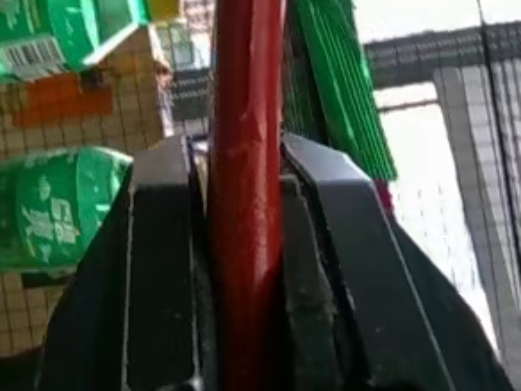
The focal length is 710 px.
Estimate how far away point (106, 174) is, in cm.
35.1
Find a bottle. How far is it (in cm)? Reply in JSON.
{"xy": [29, 213], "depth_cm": 33.7}
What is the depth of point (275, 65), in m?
0.07
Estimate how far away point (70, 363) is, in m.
0.06
